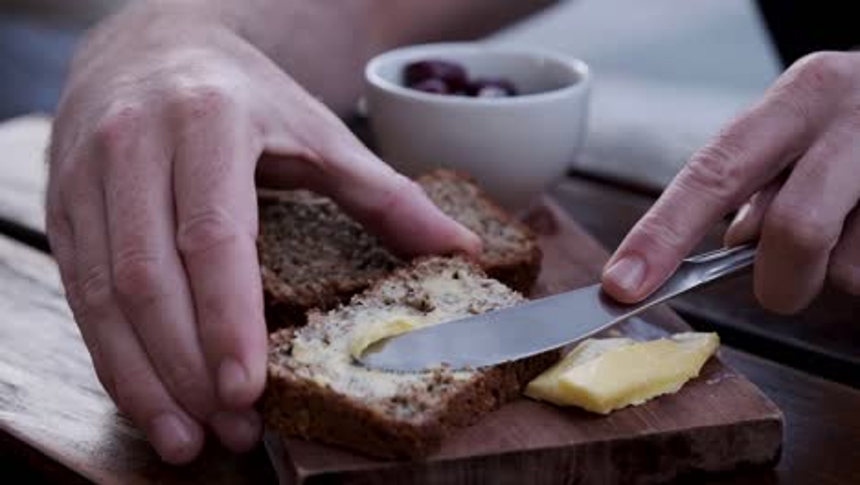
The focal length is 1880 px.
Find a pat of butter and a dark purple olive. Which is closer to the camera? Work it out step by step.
Pat of butter: pixel (623, 372), depth ≈ 63.0 cm
Dark purple olive: pixel (436, 72), depth ≈ 83.4 cm
Compare the depths: 63.0 < 83.4
Answer: pat of butter
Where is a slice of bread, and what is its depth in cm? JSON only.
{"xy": [388, 397], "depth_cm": 60.9}
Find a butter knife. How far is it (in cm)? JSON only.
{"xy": [539, 322], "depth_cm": 64.5}
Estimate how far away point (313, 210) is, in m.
0.757
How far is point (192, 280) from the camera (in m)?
0.630
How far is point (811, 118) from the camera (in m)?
0.677
